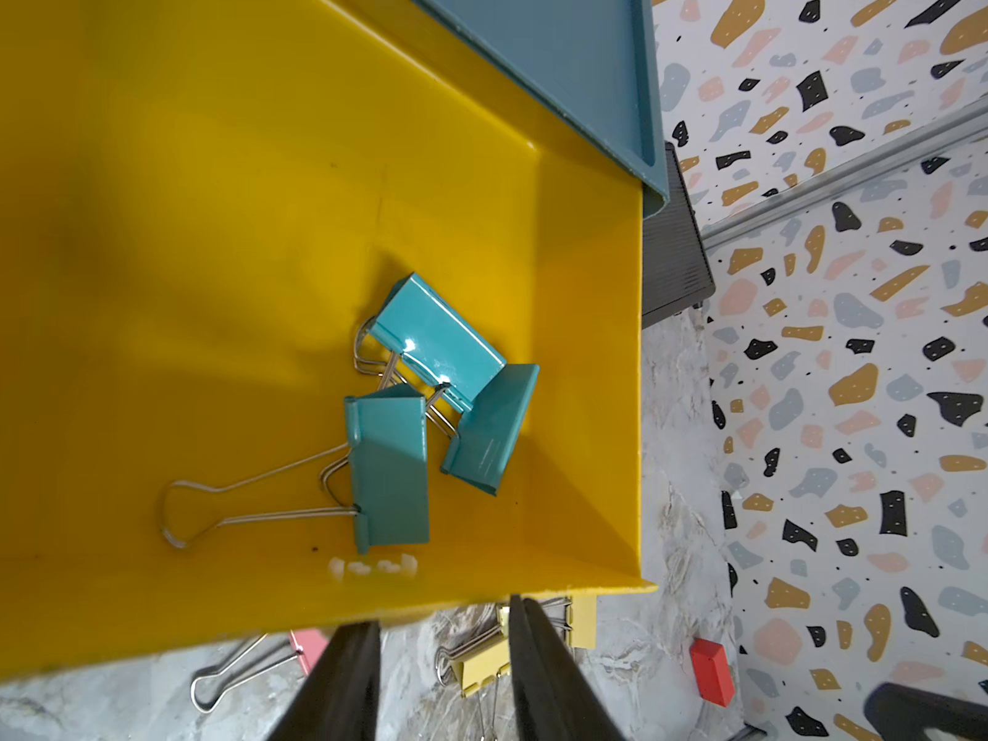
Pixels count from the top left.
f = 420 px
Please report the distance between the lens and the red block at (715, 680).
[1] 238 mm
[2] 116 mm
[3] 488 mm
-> [3]
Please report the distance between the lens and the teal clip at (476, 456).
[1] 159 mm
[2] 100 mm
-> [1]
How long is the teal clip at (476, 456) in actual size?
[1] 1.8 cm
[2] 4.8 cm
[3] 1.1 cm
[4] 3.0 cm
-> [2]
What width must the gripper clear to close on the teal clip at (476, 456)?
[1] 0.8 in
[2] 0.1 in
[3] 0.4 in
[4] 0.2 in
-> [1]
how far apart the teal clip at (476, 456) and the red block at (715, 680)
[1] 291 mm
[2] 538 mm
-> [2]
